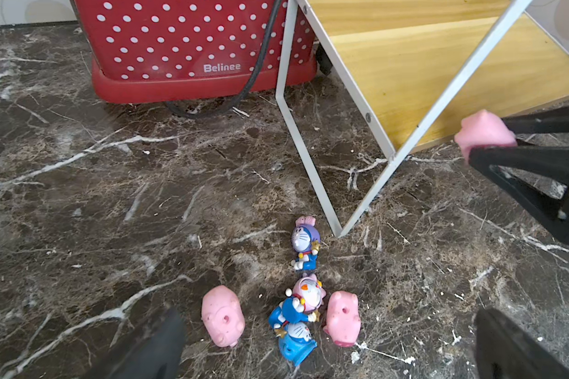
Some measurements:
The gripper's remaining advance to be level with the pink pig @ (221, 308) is 0.115 meters.
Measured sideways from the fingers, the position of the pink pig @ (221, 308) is 0.090 meters to the left.
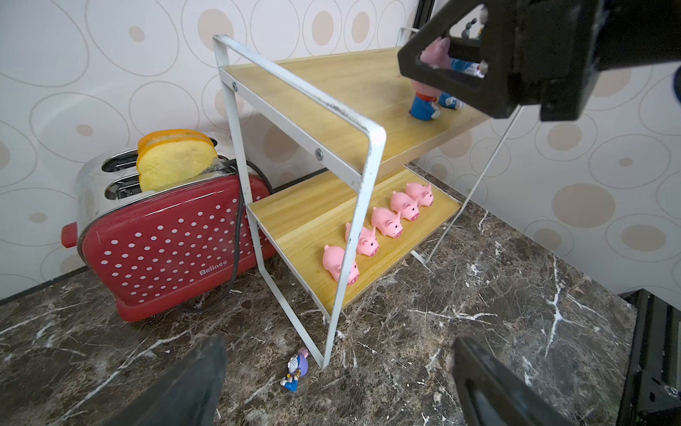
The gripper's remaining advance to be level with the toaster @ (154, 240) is 0.201 meters.
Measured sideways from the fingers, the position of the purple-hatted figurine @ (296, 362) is 0.059 meters to the left.
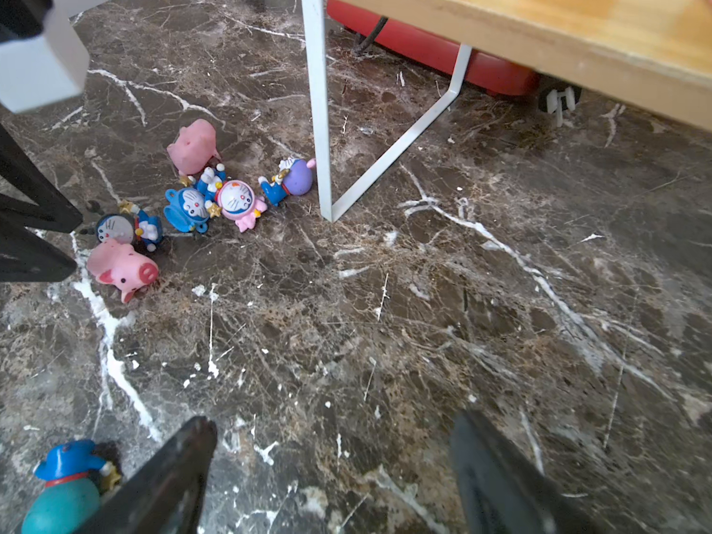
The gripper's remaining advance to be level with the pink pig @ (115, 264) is 0.122 meters.
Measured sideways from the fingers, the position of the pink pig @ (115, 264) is 0.148 meters to the left.
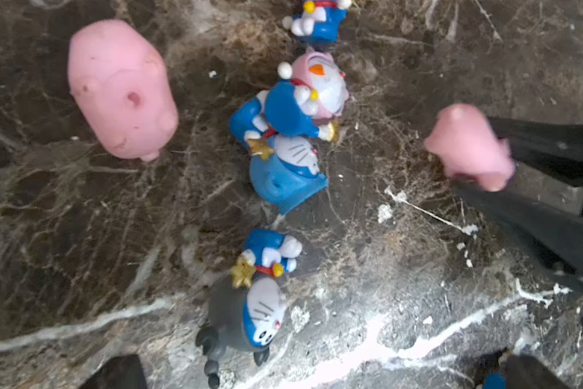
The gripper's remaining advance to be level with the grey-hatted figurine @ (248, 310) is 0.044 meters.
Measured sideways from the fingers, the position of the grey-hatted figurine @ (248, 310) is 0.027 meters to the left.
